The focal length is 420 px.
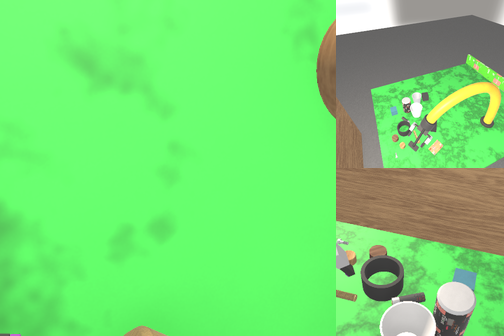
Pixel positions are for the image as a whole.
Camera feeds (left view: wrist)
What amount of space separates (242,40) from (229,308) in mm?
74

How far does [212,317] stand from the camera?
11.8cm

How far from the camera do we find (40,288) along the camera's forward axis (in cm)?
10.4

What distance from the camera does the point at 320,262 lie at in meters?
0.125

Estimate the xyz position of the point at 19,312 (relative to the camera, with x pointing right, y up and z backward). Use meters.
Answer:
(-0.036, -0.035, -0.103)

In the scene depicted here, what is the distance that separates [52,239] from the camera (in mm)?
103

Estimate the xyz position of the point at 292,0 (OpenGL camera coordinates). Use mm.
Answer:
(33, 44, -109)

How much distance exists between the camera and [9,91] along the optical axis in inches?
3.73

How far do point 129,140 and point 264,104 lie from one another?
0.123 ft

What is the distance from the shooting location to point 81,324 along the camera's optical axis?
0.108 meters

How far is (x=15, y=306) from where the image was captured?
103mm

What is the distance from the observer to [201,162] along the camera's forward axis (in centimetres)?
11.0

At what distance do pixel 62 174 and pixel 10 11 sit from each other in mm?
38

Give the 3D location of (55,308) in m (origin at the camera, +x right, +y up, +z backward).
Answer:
(-0.028, -0.035, -0.106)

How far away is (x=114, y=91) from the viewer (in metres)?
0.101
